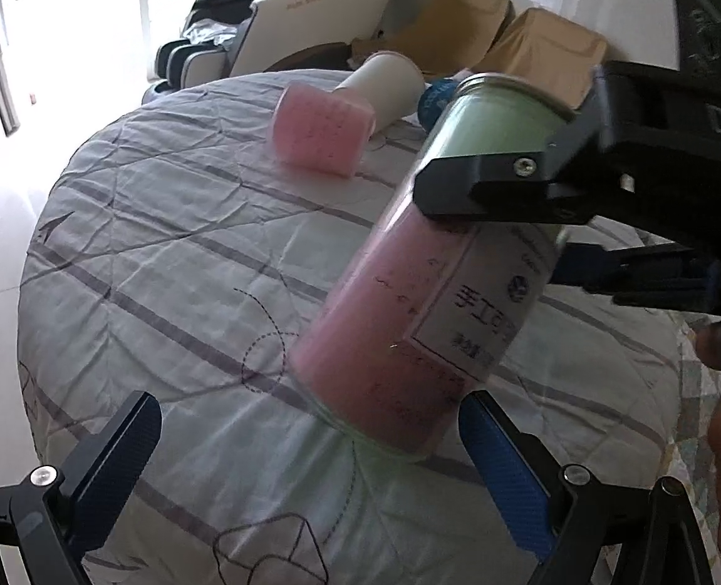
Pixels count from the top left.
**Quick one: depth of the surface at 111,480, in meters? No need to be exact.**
0.07 m

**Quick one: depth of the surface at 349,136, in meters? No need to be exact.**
0.26 m

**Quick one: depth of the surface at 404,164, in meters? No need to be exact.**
0.31 m

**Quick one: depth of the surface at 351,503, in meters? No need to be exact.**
0.14 m

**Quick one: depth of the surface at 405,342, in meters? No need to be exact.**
0.12 m

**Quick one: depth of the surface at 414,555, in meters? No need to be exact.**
0.13 m

